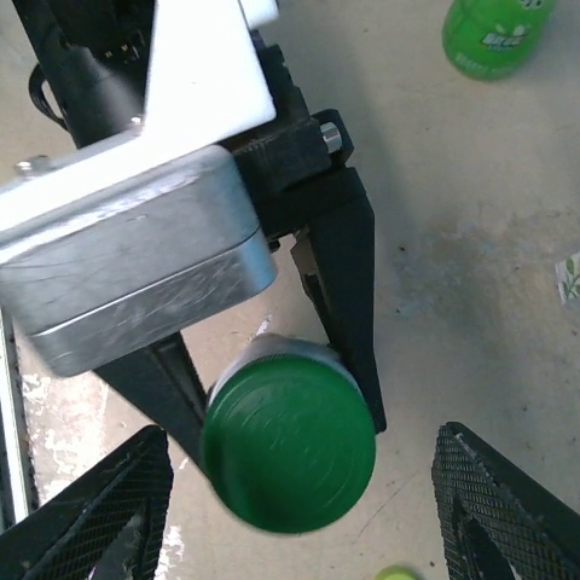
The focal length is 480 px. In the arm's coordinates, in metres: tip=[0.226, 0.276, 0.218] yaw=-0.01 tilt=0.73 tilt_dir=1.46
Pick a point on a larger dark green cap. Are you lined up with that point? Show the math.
Larger dark green cap: at (288, 429)
Going straight down, the gripper lands at: (298, 443)
Gap right in the picture ~ -0.003 m
Gap up in the picture ~ 0.003 m
Picture right, in the arm's axes = (cos(yaw), sin(yaw)) = (cos(-0.01), sin(-0.01)) = (1.000, -0.010)
Picture up, in the arm's axes = (-sin(yaw), cos(yaw)) = (0.010, 1.000)
Move = gap right * picture right + gap up * picture up = -0.003 * (1.000, -0.010) + 0.003 * (0.010, 1.000) = (-0.003, 0.003) m
New position = tip + move = (0.226, 0.276) + (-0.003, 0.003) = (0.223, 0.279) m
Distance to move = sqrt((-0.003)**2 + 0.003**2) = 0.004 m
Lined up (within 0.02 m)? 0.004 < 0.02, so yes
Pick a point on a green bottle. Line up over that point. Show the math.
Green bottle: at (489, 35)
Going straight down, the gripper lands at: (298, 443)
Gap right in the picture ~ 0.144 m
Gap up in the picture ~ 0.254 m
Picture right, in the arm's axes = (cos(yaw), sin(yaw)) = (cos(-0.01), sin(-0.01)) = (1.000, -0.010)
Picture up, in the arm's axes = (-sin(yaw), cos(yaw)) = (0.010, 1.000)
Move = gap right * picture right + gap up * picture up = 0.144 * (1.000, -0.010) + 0.254 * (0.010, 1.000) = (0.147, 0.253) m
New position = tip + move = (0.226, 0.276) + (0.147, 0.253) = (0.373, 0.529) m
Distance to move = sqrt(0.147**2 + 0.253**2) = 0.293 m
Already lined up (within 0.02 m)? 0.293 >= 0.02, so no
